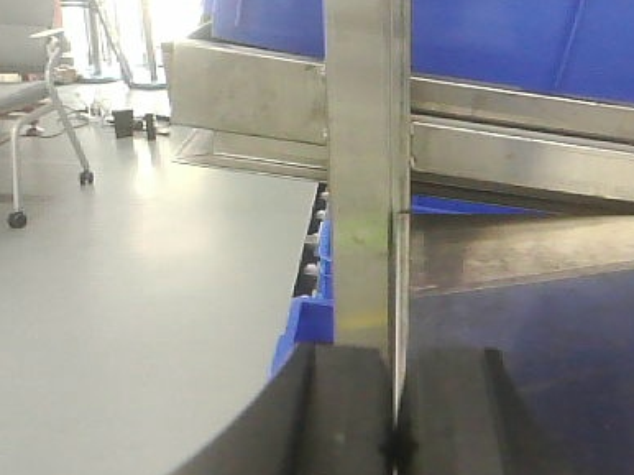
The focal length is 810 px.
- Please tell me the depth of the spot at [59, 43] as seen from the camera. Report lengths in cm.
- 285.0 cm.
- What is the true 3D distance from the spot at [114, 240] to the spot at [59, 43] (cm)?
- 78.5 cm.
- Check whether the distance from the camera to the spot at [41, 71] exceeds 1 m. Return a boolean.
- True
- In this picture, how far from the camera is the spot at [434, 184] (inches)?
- 25.0 in.
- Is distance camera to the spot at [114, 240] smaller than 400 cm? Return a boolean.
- True
